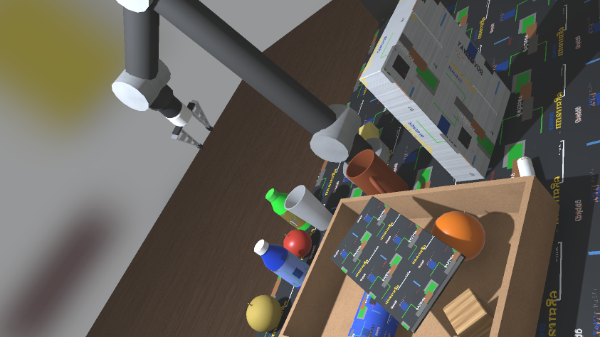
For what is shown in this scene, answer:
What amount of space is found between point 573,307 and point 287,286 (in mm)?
599

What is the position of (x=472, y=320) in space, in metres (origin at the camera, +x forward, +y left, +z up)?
(0.576, -0.219, -0.193)

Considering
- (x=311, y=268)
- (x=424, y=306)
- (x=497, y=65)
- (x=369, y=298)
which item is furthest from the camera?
(x=497, y=65)

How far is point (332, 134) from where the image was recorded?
0.966 m

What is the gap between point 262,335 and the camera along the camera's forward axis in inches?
38.23

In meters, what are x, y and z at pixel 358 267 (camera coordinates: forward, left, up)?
(0.713, -0.092, -0.156)

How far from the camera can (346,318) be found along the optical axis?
814mm

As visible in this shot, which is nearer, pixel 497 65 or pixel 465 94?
pixel 465 94

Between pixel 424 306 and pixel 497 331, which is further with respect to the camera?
pixel 424 306

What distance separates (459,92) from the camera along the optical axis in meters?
0.768

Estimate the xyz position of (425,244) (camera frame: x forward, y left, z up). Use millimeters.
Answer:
(652, -181, -110)

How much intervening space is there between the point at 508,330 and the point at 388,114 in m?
0.712

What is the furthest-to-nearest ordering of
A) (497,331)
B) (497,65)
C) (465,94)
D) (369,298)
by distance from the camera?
1. (497,65)
2. (465,94)
3. (369,298)
4. (497,331)

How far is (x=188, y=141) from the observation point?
120.1 centimetres

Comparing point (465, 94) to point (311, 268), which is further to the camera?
point (311, 268)

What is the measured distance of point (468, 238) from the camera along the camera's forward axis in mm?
651

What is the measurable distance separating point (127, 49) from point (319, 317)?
66.7 centimetres

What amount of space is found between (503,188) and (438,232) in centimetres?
11.3

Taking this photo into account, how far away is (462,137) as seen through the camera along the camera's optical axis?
757 millimetres

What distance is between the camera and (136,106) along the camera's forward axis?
1.028 metres

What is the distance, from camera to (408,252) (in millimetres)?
665

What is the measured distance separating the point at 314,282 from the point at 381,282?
0.208 m

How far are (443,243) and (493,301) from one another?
103 mm
